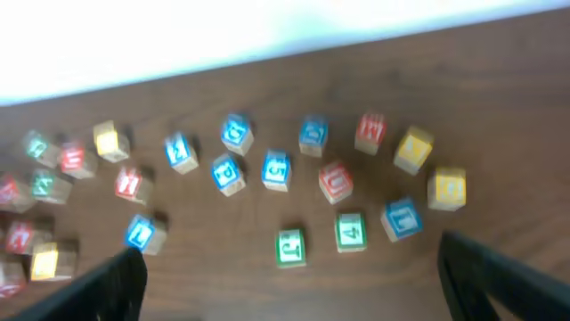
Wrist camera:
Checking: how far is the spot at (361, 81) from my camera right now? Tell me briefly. The spot at (361, 81) lies at roughly 42.4 centimeters from the camera.
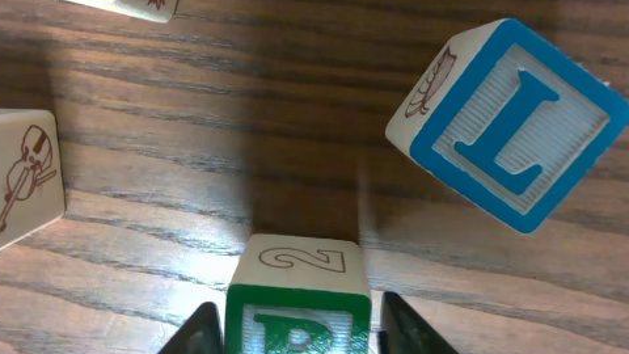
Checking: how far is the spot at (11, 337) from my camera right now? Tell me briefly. The spot at (11, 337) lies at roughly 12.4 centimeters from the camera.
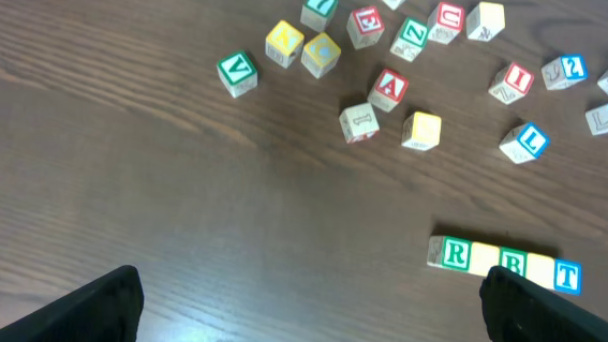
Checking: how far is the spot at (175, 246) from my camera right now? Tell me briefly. The spot at (175, 246) lies at roughly 34.0 centimeters from the camera.
